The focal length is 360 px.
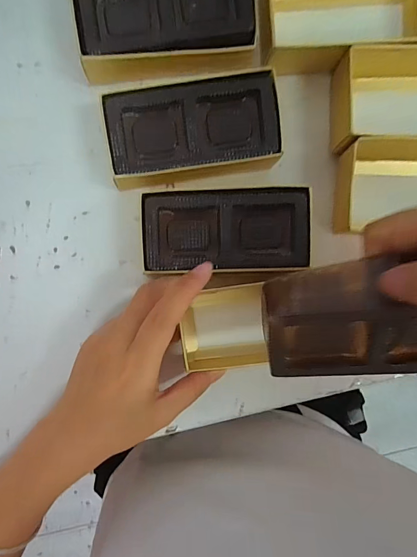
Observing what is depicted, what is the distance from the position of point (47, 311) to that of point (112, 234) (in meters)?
0.078

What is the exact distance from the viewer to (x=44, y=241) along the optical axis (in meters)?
0.270

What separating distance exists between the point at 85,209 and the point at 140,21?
124 mm

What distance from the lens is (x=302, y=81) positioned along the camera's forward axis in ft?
0.955

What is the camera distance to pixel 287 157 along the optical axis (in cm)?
29.3

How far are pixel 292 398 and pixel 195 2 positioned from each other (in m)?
0.281

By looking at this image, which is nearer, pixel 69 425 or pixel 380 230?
pixel 380 230

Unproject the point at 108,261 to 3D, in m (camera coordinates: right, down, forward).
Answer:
(-0.077, -0.011, 0.274)

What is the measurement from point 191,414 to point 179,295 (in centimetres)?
12.1

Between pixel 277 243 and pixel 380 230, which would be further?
pixel 277 243

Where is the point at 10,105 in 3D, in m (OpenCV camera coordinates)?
(-0.147, -0.125, 0.275)

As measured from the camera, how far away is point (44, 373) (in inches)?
10.39

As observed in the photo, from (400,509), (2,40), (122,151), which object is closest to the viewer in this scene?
(400,509)

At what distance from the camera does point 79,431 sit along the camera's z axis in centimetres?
20.9

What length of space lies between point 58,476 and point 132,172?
206 mm

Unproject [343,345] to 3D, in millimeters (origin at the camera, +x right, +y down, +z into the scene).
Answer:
(72, 38, 198)

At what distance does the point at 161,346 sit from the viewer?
19.8 cm

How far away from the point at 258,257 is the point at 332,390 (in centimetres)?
12.2

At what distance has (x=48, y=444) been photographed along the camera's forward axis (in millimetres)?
210

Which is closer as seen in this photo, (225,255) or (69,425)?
(69,425)

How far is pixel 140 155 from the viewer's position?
0.836 feet

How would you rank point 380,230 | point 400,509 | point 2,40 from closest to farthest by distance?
1. point 380,230
2. point 400,509
3. point 2,40

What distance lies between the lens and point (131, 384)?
7.97 inches
